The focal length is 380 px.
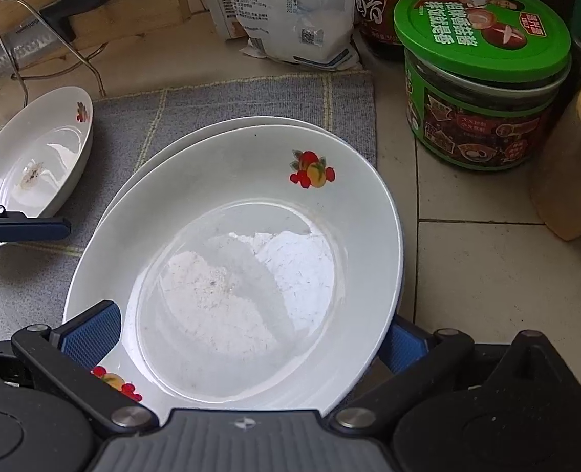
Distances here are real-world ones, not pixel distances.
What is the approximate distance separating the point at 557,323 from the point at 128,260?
0.234 meters

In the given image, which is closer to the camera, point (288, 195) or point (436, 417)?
point (436, 417)

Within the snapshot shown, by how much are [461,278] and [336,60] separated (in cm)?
17.1

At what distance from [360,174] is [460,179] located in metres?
0.094

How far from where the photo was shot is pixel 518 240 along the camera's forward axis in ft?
0.618

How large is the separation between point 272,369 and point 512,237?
0.489ft

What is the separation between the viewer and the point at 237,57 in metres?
0.307

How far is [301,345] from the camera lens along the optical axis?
0.149 metres

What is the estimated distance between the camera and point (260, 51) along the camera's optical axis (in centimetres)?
29.2

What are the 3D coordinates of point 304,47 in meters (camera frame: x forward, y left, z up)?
(0.249, -0.013, 0.134)

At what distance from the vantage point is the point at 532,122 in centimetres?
16.5

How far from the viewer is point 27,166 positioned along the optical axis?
12.22 inches

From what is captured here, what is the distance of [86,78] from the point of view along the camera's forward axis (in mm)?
361

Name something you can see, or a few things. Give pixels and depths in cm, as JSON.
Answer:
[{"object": "top plate", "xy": [236, 256], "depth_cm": 18.0}]

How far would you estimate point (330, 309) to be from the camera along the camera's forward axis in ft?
0.485

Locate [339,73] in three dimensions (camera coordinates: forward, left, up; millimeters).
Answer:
(263, -39, 119)

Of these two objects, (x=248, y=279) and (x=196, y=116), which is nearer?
(x=248, y=279)

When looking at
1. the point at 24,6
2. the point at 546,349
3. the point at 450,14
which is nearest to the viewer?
the point at 546,349
